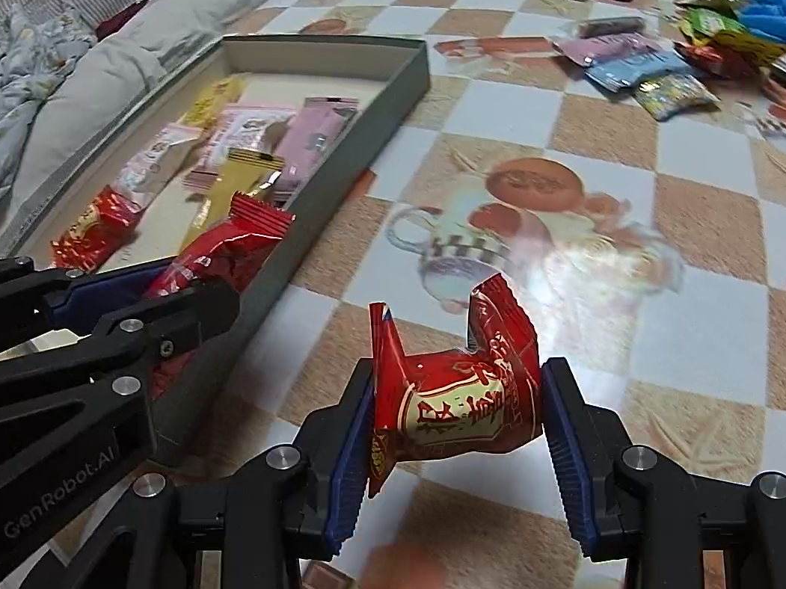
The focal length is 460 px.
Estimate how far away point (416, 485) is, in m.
0.153
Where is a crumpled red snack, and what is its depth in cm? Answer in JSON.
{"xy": [458, 392], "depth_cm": 9.3}
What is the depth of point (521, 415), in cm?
9.9
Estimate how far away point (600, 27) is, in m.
0.332
